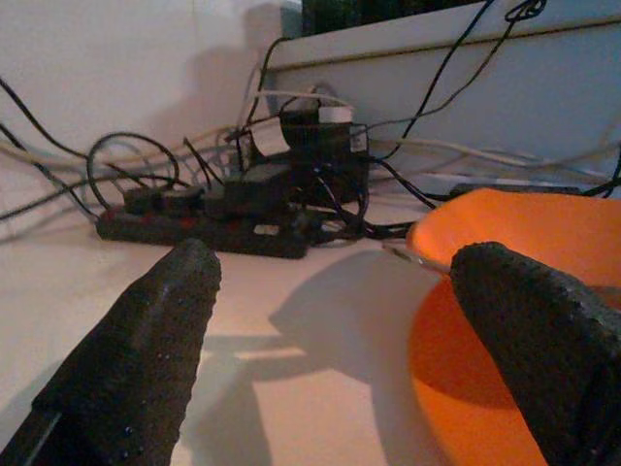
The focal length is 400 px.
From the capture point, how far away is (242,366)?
215mm

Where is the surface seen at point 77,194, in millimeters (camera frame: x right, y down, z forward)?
(-300, -52, 499)

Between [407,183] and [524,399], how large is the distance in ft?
1.53

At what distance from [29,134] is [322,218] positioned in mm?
352

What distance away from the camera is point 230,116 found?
25.90 inches

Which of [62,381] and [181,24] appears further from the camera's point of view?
[181,24]

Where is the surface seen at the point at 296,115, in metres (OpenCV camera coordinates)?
(-0.021, -0.172, 0.561)

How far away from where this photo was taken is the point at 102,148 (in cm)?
50.9

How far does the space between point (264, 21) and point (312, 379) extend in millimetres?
662

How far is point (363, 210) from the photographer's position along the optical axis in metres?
0.41

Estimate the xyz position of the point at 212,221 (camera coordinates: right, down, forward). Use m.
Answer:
(-0.103, -0.013, 0.405)

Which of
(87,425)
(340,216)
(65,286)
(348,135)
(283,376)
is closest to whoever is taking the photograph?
(87,425)

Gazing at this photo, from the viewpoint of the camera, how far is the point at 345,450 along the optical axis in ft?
0.51

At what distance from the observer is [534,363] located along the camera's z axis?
0.07 metres

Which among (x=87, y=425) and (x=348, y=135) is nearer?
(x=87, y=425)

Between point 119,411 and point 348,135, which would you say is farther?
point 348,135

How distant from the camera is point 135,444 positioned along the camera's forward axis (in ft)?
0.20

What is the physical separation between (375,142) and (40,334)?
47.8 centimetres

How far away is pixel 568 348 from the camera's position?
6.4 centimetres

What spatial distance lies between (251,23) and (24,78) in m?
0.37

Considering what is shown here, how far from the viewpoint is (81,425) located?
0.05 meters

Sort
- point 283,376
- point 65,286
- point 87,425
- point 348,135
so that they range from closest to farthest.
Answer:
point 87,425 < point 283,376 < point 65,286 < point 348,135

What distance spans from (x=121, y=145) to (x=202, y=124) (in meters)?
0.14
